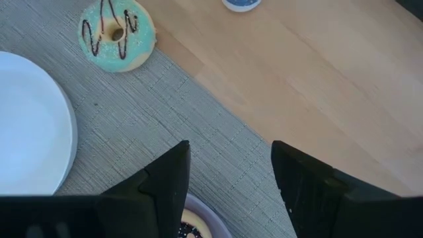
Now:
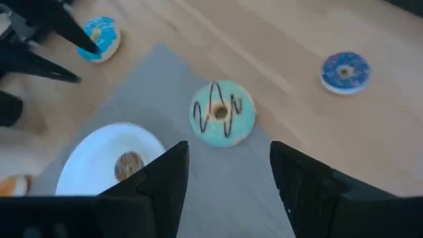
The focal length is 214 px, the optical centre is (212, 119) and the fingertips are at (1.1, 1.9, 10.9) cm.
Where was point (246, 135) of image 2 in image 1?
[146, 56]
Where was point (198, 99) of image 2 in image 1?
[87, 17]
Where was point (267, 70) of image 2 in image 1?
out of view
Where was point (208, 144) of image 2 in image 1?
[103, 68]
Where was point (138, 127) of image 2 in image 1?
[15, 54]
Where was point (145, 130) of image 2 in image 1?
[25, 58]
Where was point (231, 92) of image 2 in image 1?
[125, 7]
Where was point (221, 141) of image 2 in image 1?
[118, 65]
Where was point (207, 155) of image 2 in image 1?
[104, 81]
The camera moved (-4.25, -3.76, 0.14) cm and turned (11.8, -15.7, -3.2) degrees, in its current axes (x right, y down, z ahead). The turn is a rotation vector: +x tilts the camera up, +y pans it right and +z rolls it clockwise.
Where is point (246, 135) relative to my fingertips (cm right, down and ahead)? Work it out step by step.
Match in image 1: (146, 56)
Lens distortion: small
Without the rotation = (146, 56) rotated by (-11.8, 15.7, 3.2) degrees = (210, 102)
Shift in x = 210 − 246 = -36 px
Pixels from centre = 210 − 212 = -2 px
Depth = (focal length × move right − pixels from centre × move ahead) ÷ shift = (214 × (-4.25) − (-2) × 0.14) ÷ (-36) = (-909.5 − (-0.28)) ÷ (-36) = -909.22 ÷ (-36) = 25.3 cm
Right of the camera = (x − centre x) × depth ÷ focal length = (246 − 212) × 25.3 ÷ 214 = 4.0 cm
Down from the camera = (y − centre y) × depth ÷ focal length = (135 − 119) × 25.3 ÷ 214 = 1.9 cm
From the fingertips = (right, down, depth) − fingertips = (4.0, 1.9, 25.3) − (1.1, 1.9, 10.9) = (2.9, 0.0, 14.4) cm
Between the fingers? no
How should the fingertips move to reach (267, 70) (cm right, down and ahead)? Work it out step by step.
Match in image 1: out of view, so can't triangulate
Estimated depth ≈ 27.8 cm
Right of the camera = (x − centre x) × depth ÷ focal length = (267 − 212) × 27.8 ÷ 214 = 7.1 cm
Down from the camera = (y − centre y) × depth ÷ focal length = (70 − 119) × 27.8 ÷ 214 = -6.4 cm
From the fingertips = (right, down, depth) − fingertips = (7.1, -6.4, 27.8) − (1.1, 1.9, 10.9) = (6.0, -8.3, 16.9) cm
Between the fingers? no
